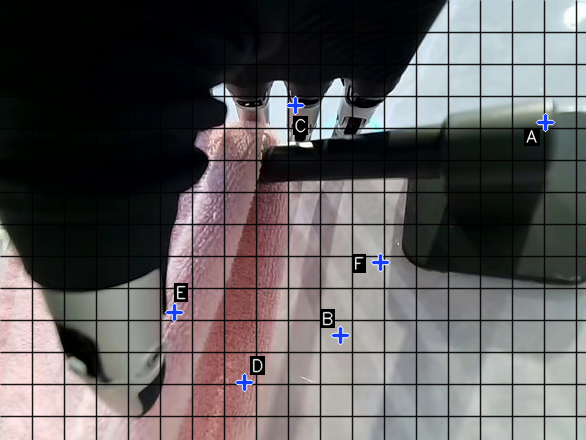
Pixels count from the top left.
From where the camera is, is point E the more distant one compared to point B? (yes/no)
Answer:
no
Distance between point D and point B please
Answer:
2.4 inches
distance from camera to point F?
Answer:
6.6 inches
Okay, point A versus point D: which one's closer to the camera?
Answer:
point A
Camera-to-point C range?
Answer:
4.9 inches
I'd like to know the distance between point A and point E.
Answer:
5.7 inches
